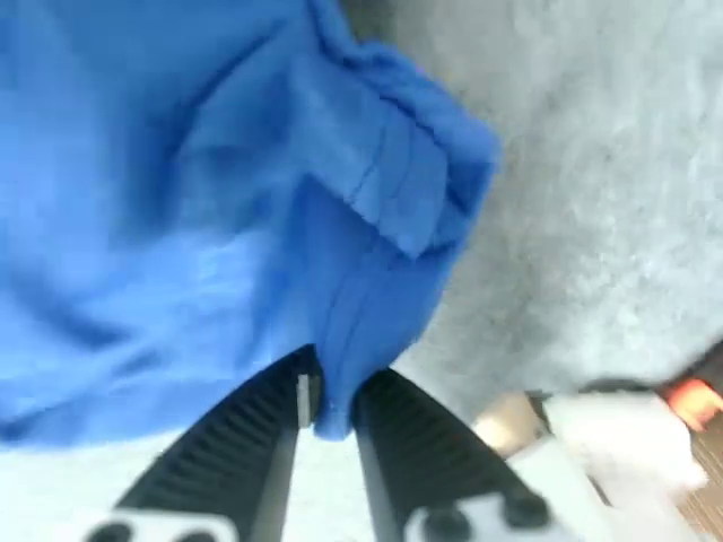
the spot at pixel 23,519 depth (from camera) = 0.228m
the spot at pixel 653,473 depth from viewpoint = 0.233m
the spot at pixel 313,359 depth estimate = 0.128m
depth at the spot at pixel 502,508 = 0.075m
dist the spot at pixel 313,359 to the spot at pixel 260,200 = 0.050m
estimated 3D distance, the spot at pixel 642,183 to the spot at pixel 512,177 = 0.047m
